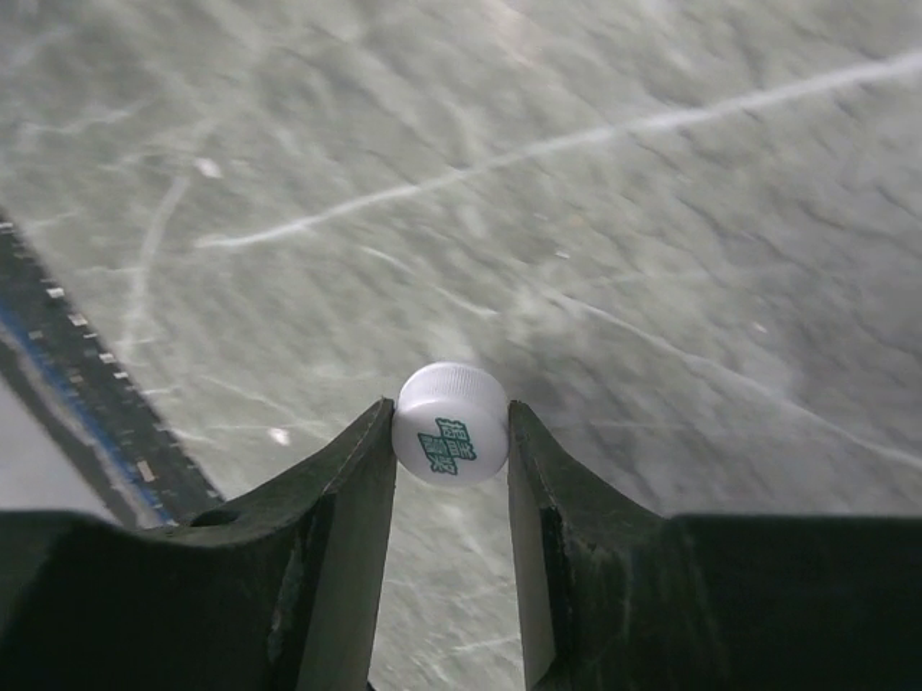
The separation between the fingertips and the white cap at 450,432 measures 0.018 m.
